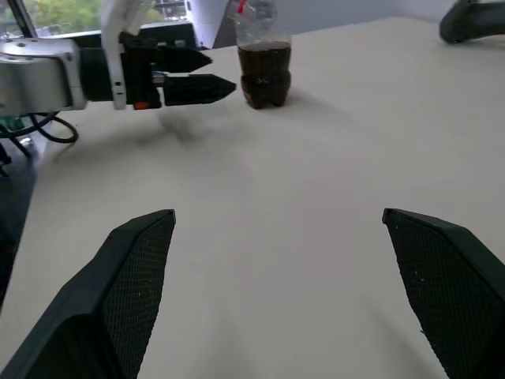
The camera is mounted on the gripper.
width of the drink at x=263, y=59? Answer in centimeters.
5.5 centimeters
